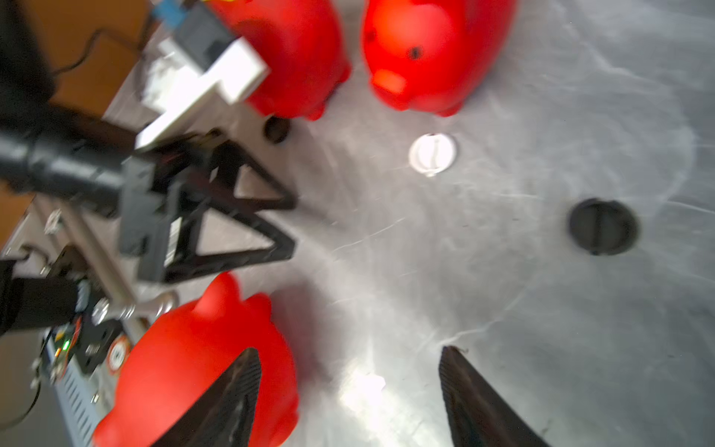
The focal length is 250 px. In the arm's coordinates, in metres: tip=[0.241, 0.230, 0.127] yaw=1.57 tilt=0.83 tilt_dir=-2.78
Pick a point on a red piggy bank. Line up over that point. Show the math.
Red piggy bank: at (433, 44)
Where the gripper would land: (403, 330)
Error right in the picture: about 0.042 m
Error up in the picture: about 0.162 m
Picture right, in the arm's axes = (cos(yaw), sin(yaw)) = (cos(1.57), sin(1.57)) = (0.001, 1.000)
Picture up, in the arm's axes = (-sin(yaw), cos(yaw)) = (-1.000, 0.001)
Move = error right * picture right + error up * picture up = 0.042 * (0.001, 1.000) + 0.162 * (-1.000, 0.001) = (-0.162, 0.042) m
Goal = tip + move = (0.241, 0.230) + (-0.162, 0.042) = (0.079, 0.272) m
Length of the move = sqrt((-0.162)^2 + 0.042^2) = 0.167 m
Lined up to begin with (within 0.02 m)? 0.167 >= 0.02, so no
